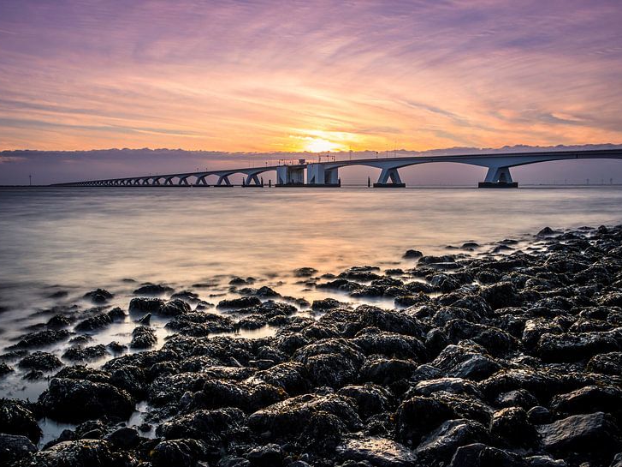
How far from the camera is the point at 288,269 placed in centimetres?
1019

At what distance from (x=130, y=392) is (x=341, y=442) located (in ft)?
5.89

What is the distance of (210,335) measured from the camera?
17.5ft

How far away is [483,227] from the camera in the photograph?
66.8 ft

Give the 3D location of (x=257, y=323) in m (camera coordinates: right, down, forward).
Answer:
(-0.63, 1.06, 5.63)

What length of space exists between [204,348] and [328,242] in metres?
11.0

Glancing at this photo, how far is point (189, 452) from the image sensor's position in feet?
9.14

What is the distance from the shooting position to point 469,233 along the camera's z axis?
17933mm

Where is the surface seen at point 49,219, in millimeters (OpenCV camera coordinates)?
(-13883, -723, 25178)

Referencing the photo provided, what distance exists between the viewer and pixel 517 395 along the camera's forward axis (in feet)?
10.7

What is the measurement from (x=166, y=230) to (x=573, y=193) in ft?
223

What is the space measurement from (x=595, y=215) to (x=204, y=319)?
92.9ft

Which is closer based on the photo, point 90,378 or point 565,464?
point 565,464

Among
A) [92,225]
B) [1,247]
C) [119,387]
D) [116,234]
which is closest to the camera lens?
[119,387]

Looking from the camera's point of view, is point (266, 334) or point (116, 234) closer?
point (266, 334)

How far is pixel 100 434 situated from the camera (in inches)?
120

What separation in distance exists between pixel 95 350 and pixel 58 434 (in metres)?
1.57

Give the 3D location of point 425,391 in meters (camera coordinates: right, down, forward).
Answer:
(0.82, 1.13, 3.41)

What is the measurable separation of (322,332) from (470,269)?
4982 millimetres

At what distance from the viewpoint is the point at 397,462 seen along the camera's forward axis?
8.68ft

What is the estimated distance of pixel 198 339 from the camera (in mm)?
4912

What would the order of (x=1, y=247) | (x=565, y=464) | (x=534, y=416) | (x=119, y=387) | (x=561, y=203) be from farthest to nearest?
(x=561, y=203)
(x=1, y=247)
(x=119, y=387)
(x=534, y=416)
(x=565, y=464)

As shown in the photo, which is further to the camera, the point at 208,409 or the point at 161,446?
the point at 208,409
